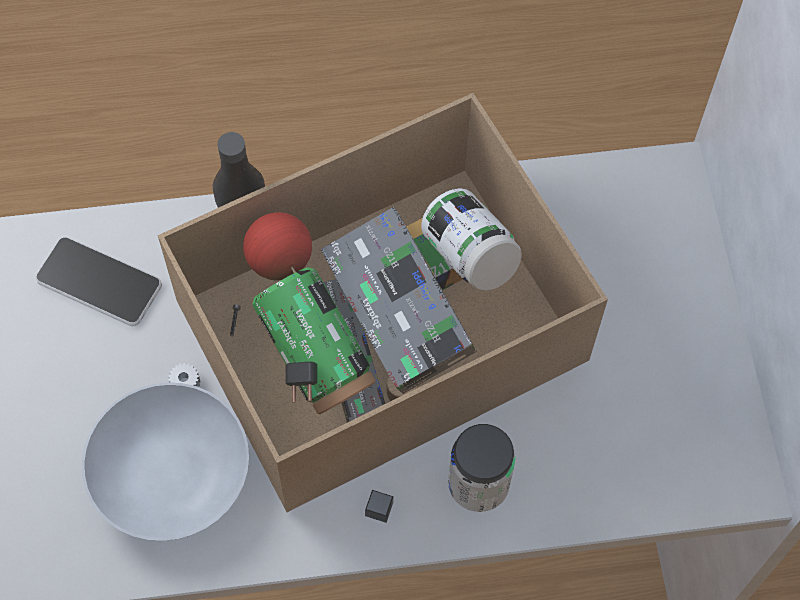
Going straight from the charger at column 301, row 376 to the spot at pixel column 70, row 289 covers 0.36 metres.
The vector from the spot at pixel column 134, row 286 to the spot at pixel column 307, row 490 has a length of 0.35 metres.
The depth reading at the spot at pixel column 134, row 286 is 1.84 metres.
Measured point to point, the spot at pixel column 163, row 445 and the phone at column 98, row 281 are 0.23 metres apart.
